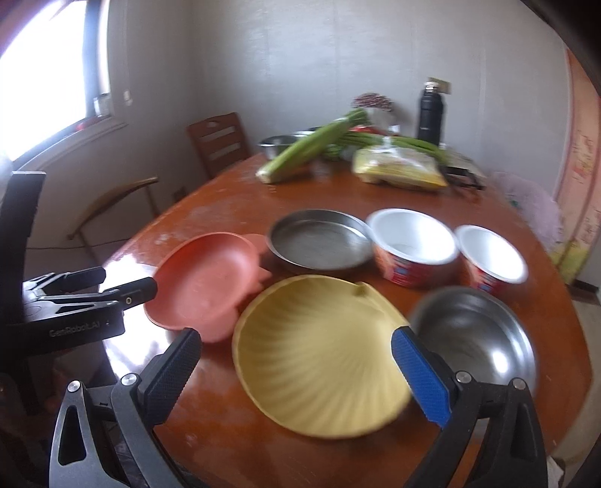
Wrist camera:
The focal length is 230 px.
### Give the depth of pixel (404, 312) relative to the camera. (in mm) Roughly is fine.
220

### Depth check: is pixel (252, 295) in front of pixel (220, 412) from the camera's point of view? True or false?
false

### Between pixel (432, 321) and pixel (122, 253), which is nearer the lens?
pixel (432, 321)

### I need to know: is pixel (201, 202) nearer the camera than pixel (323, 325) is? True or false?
false

